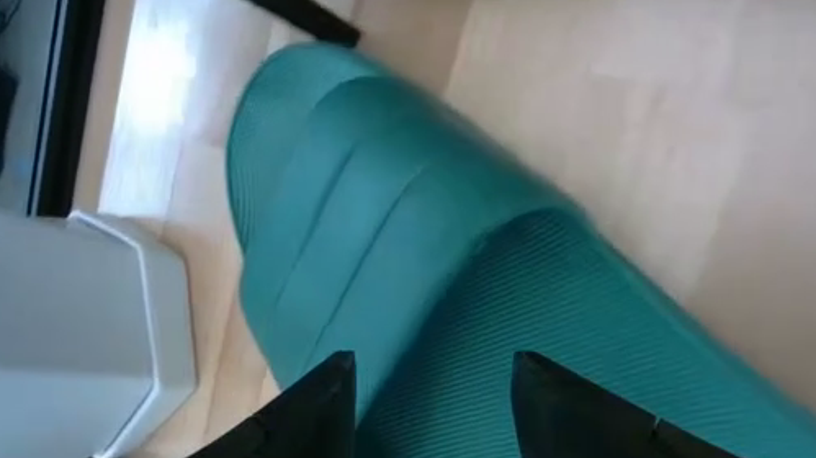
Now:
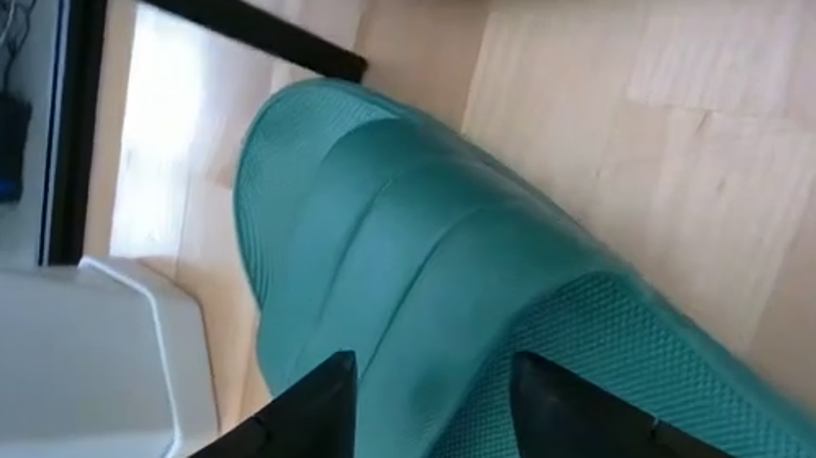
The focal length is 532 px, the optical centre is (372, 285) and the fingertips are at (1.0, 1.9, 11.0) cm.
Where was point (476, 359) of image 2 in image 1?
[442, 285]
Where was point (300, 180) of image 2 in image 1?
[288, 131]
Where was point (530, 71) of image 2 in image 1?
[510, 47]
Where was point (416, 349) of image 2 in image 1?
[383, 284]
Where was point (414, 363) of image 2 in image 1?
[382, 296]
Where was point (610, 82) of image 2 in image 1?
[581, 58]
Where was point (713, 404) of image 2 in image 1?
[663, 353]
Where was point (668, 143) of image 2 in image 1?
[627, 112]
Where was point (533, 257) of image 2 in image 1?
[490, 194]
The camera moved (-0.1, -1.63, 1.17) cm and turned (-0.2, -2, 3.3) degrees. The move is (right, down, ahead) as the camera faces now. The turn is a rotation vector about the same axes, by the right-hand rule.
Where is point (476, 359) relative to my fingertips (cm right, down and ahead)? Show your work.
In image 1: (442, 285)
Lens distortion: small
Without the rotation = (442, 285) rotated by (0.2, 2, -3.3) degrees = (461, 279)
Shift in y = 279 - 359 = -80 px
Pixels from centre = 279 - 285 = -6 px
Depth = (focal length * move down - pixels from centre * move ahead) / shift = (532 * (-1.63) - (-6) * 1.17) / (-80) = (-867.16 - (-7.02)) / (-80) = -860.14 / (-80) = 10.8 cm
Right of the camera = (x - centre x) * depth / focal length = (476 - 372) * 10.8 / 532 = 2.1 cm
Down from the camera = (y - centre y) * depth / focal length = (359 - 285) * 10.8 / 532 = 1.5 cm
From the fingertips = (right, down, depth) - fingertips = (2.1, 1.5, 10.8) - (1.0, 1.9, 11.0) = (1.1, -0.4, -0.2) cm
Would closing now pinch that exact spot? yes
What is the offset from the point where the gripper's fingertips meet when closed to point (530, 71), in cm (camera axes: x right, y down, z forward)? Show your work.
In image 1: (510, 47)
Lens distortion: small
Without the rotation = (510, 47) rotated by (0.2, 2, -3.3) degrees = (516, 34)
Shift in y = 34 - 71 = -37 px
Pixels from centre = 34 - 285 = -251 px
Depth = (focal length * move down - pixels from centre * move ahead) / shift = (532 * (-1.63) - (-251) * 1.17) / (-37) = (-867.16 - (-293.67)) / (-37) = -573.49 / (-37) = 15.5 cm
Right of the camera = (x - centre x) * depth / focal length = (530 - 372) * 15.5 / 532 = 4.6 cm
Down from the camera = (y - centre y) * depth / focal length = (71 - 285) * 15.5 / 532 = -6.2 cm
From the fingertips = (right, down, depth) - fingertips = (4.6, -6.2, 15.5) - (1.0, 1.9, 11.0) = (3.6, -8.1, 4.5) cm
Would closing now pinch that exact spot? no
